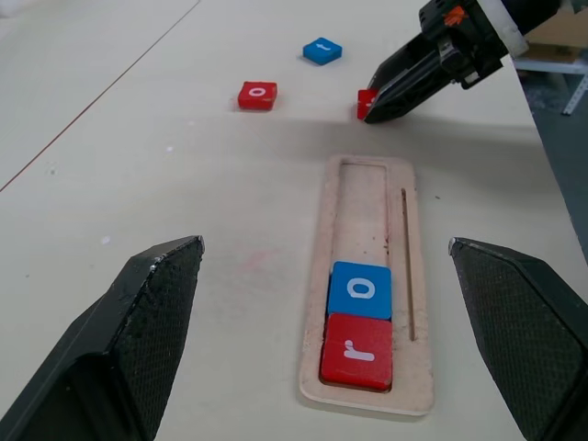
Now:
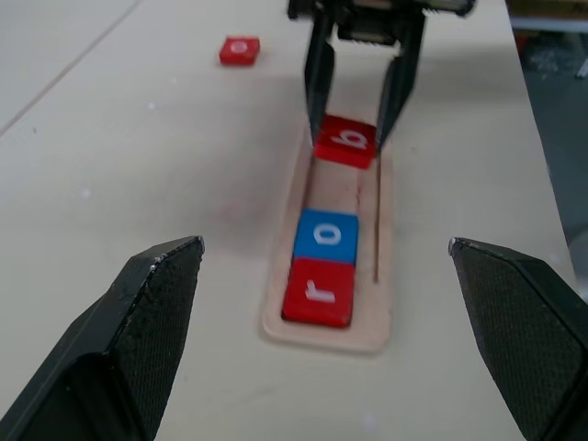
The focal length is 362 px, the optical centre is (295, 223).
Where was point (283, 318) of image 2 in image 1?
[321, 379]
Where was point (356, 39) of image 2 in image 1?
moved
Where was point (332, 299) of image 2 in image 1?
[371, 360]
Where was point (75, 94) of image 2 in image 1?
[93, 136]
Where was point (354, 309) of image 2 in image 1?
[393, 369]
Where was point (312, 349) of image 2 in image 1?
[354, 415]
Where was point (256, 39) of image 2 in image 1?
[274, 84]
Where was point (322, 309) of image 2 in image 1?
[361, 370]
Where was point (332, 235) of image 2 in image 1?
[365, 289]
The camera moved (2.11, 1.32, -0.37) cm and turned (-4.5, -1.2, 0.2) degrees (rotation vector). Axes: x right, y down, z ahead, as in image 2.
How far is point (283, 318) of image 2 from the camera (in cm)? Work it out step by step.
Same point in image 1: (321, 379)
Lens distortion: small
With the camera's turn undone = (321, 379) rotated by (4.5, 1.2, -0.2) degrees = (328, 346)
Parallax in x = 328 - 283 = 45 px
Pixels from centre = 328 - 295 = 33 px
Depth = (focal length * move right - pixels from centre * move ahead) / parallax = (362 * 2.11 - 33 * (-0.37)) / 45 = (763.82 - (-12.21)) / 45 = 776.03 / 45 = 17.2 cm
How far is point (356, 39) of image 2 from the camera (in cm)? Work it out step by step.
Same point in image 1: it moved, so can't triangulate
Depth ~ 19.6 cm
